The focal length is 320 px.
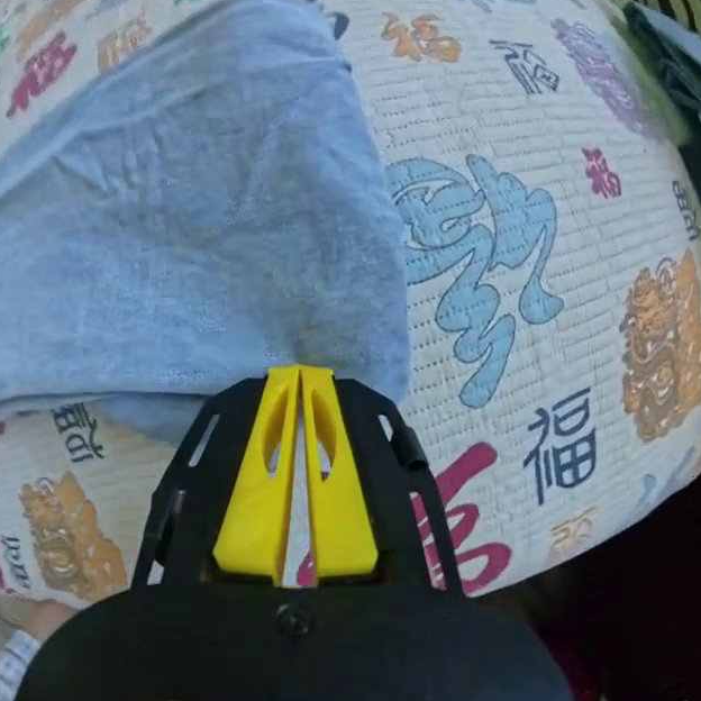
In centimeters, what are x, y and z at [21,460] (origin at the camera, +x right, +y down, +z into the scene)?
(-37.4, 12.1, 21.8)

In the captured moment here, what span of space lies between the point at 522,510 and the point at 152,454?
0.315 meters

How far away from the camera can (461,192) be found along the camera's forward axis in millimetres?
205

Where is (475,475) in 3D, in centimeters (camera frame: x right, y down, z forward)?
(9.8, 9.2, 22.3)

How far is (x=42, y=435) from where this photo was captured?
21.5 centimetres

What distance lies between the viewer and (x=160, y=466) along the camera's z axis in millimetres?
215

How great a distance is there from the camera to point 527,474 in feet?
0.742

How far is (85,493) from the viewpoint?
224 millimetres

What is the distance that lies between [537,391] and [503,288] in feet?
0.263

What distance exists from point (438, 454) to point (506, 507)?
8.6 centimetres

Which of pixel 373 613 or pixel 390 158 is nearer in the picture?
pixel 373 613

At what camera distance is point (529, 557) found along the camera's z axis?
23.5cm

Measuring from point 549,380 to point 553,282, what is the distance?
0.072 metres

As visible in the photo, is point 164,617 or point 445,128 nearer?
point 164,617

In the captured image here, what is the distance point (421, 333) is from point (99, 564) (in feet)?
1.341

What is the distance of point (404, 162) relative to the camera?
0.645 feet

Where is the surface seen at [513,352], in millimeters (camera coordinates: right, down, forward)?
(118, 0, 215)

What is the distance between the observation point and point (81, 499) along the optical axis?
8.84 inches

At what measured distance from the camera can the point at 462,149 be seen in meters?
0.198

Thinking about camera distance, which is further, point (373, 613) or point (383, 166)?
point (383, 166)

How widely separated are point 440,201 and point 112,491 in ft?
1.215
